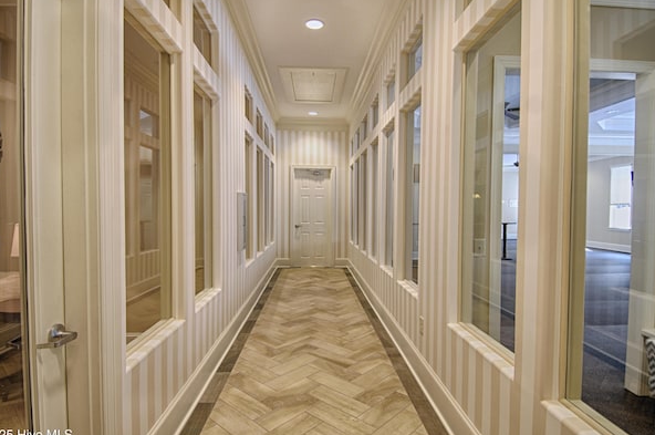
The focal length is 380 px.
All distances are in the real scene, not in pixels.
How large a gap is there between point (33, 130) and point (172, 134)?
3.46 ft

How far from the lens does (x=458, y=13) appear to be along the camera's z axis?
93.3 inches

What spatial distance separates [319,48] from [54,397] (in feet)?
15.3

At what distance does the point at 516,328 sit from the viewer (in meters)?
1.61

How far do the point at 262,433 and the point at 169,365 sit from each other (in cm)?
70

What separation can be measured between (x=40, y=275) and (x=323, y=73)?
5.21 metres

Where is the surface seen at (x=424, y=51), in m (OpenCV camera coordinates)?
(0.76, -1.30, 2.96)

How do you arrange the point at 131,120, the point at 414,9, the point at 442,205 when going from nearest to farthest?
the point at 131,120 → the point at 442,205 → the point at 414,9

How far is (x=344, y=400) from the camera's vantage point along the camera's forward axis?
8.84 ft

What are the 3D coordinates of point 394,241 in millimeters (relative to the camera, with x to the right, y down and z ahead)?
(723, 264, 4049)

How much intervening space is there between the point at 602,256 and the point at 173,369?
90.8 inches

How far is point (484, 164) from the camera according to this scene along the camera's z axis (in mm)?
2376

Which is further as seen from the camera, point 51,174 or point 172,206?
point 172,206

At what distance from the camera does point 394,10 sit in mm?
3816

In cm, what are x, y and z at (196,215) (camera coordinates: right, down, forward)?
(-100, -2, 285)

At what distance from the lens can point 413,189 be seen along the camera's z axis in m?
3.91

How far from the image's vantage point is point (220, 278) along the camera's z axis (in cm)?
340

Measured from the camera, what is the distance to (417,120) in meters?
3.79

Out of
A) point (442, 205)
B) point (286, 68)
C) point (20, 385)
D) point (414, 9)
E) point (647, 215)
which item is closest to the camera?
point (20, 385)

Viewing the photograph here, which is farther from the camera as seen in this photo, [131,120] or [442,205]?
[442,205]

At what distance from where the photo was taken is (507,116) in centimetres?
232

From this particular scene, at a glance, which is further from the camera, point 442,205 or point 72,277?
point 442,205

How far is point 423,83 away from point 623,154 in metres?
1.71
